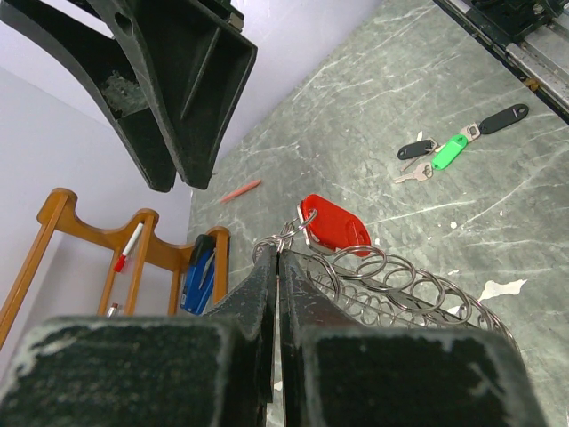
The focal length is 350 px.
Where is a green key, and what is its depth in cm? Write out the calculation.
Pixel: (457, 142)
Endpoints: (434, 168), (463, 136)
Size in pixels = √((463 − 434)² + (168 − 136)²) = 43 px
True size ≈ 4.9 cm
Distance from the camera = focal length × true size / size in pixels = 350 × 4.9 / 43 = 39.9 cm
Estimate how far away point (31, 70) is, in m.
0.761
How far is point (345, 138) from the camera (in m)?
0.573
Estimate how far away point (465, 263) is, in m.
0.346
